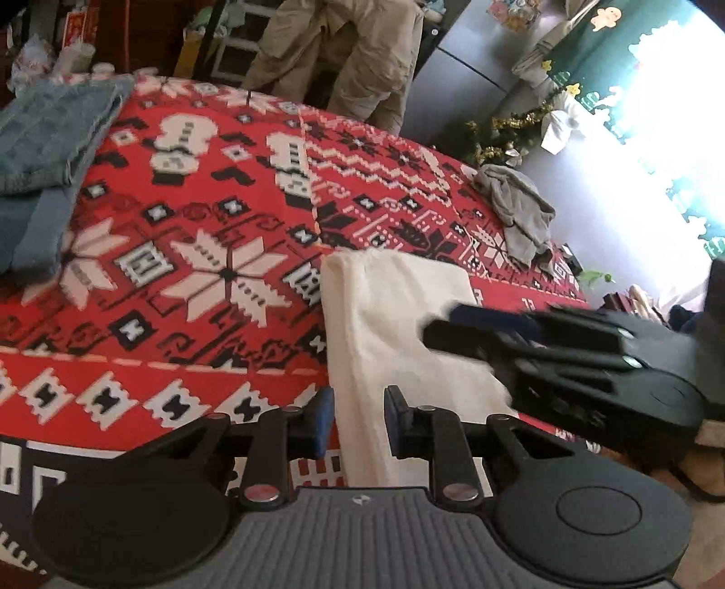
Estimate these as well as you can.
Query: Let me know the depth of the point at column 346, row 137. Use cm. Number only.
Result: 44.2
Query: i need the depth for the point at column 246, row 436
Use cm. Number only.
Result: 8.6
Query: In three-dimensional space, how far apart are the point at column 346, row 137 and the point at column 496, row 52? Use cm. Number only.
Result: 142.3
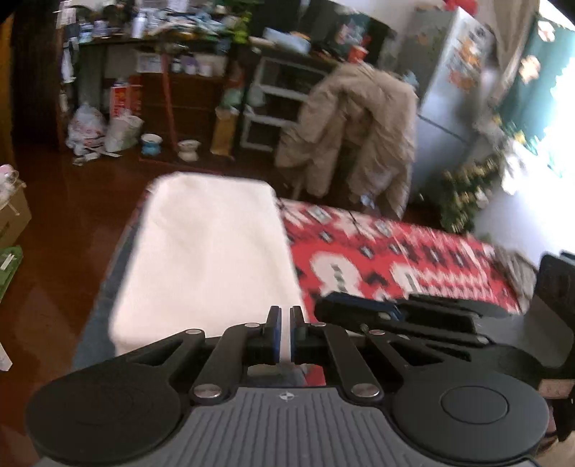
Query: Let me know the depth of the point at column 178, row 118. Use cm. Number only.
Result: 134.2
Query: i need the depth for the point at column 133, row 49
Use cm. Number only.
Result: 105.6
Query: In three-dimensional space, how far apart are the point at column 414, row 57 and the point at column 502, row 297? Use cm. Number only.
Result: 162.6
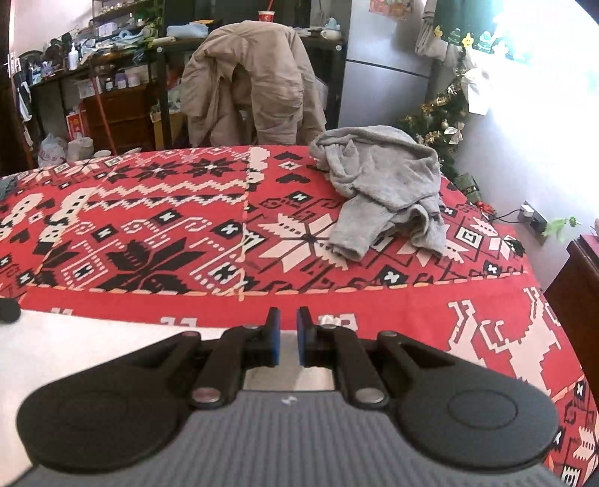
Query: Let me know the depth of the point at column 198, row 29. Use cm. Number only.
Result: 102.6
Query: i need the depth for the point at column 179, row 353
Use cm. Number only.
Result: 7.3
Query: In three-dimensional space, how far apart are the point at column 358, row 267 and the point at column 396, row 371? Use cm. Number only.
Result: 17.0
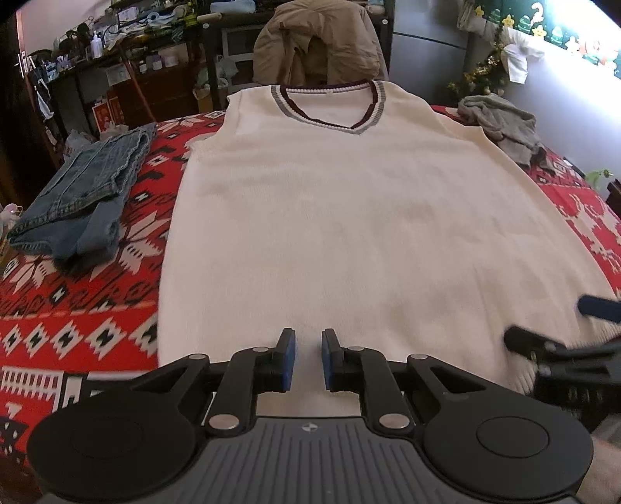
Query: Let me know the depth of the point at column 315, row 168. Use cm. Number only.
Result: 29.8
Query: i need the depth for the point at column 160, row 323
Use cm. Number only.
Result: 16.7
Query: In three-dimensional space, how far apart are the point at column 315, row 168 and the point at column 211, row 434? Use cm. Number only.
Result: 28.6
